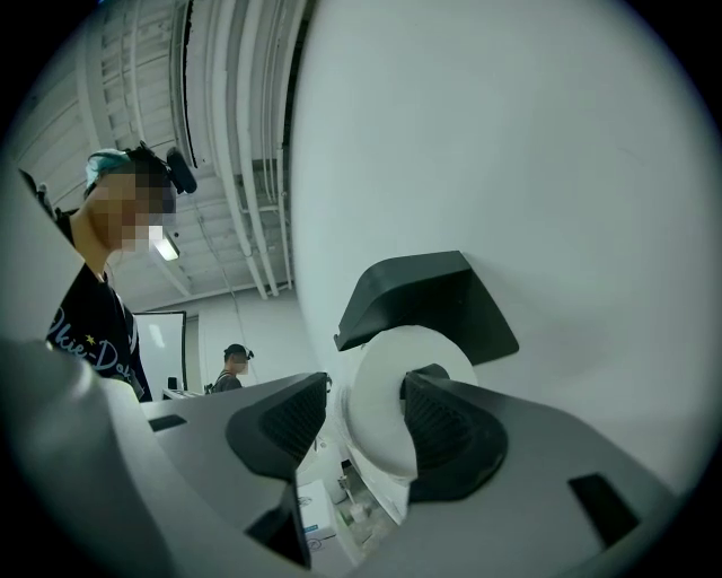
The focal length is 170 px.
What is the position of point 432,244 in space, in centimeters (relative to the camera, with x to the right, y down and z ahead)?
(7.2, -4.4, 16.4)

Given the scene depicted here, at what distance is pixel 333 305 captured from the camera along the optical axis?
1.882ft

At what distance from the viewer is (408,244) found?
19.6cm

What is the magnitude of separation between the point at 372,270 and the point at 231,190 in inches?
61.84

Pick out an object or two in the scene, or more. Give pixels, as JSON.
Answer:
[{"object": "roll", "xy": [384, 396]}]

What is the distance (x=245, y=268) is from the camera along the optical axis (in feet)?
6.651

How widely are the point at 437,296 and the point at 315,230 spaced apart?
561mm

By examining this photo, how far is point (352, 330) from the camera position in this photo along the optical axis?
0.466 ft

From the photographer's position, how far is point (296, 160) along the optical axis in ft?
2.706

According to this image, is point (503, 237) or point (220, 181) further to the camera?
point (220, 181)

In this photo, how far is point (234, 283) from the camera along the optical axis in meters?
2.110

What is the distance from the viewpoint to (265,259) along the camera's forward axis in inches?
66.88

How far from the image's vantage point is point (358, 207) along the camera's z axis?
28.9 centimetres

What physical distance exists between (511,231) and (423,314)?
0.399ft

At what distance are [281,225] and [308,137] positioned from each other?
110.0 cm

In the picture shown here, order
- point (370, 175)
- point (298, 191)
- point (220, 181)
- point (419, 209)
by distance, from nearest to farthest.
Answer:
point (419, 209)
point (370, 175)
point (298, 191)
point (220, 181)

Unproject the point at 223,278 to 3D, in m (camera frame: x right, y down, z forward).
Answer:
(-1.879, -0.120, 1.943)

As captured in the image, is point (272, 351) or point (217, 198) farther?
point (272, 351)
